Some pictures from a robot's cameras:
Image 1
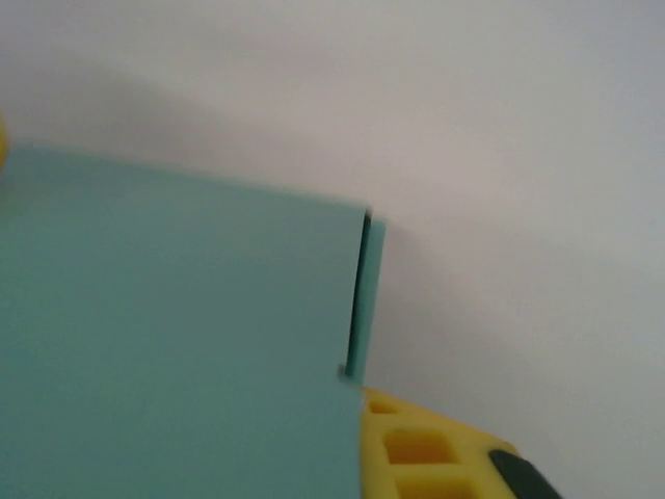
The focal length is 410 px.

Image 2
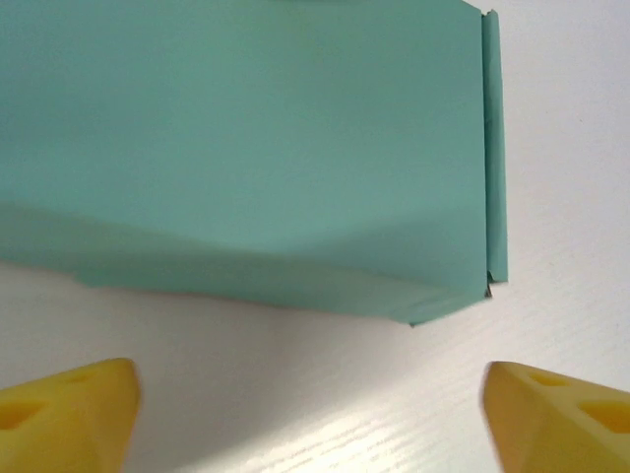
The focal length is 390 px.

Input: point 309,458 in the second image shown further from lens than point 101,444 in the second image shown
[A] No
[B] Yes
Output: [B]
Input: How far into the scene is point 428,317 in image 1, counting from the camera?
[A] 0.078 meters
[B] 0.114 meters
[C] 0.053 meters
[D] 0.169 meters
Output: [D]
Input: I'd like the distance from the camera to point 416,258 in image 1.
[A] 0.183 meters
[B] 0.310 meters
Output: [A]
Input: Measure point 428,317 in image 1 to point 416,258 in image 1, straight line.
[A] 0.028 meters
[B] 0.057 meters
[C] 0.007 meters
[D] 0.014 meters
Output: [A]
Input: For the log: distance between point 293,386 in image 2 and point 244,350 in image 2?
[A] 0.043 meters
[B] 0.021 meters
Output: [B]
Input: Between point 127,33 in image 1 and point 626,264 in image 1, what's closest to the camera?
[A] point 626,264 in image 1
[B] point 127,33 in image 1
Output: [A]
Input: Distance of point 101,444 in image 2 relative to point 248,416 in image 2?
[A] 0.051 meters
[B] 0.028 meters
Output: [A]
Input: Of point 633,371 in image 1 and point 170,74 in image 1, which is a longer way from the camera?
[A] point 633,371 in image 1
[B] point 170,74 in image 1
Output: [B]
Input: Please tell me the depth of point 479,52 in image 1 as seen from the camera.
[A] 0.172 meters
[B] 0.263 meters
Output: [B]
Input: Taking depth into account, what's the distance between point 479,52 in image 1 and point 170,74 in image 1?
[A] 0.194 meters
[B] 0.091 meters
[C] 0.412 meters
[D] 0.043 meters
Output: [A]
